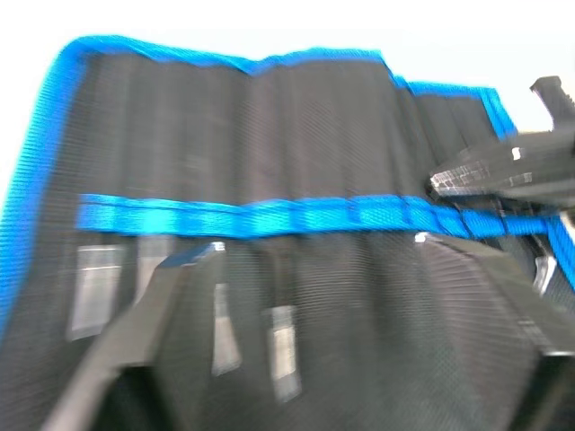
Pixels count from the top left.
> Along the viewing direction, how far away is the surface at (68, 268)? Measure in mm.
117
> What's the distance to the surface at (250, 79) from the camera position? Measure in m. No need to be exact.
0.17
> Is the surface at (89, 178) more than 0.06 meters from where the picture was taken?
Yes
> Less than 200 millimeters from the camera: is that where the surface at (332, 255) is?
Yes
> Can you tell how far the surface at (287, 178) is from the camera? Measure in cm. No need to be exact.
15
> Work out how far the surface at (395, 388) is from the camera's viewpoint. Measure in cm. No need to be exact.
12
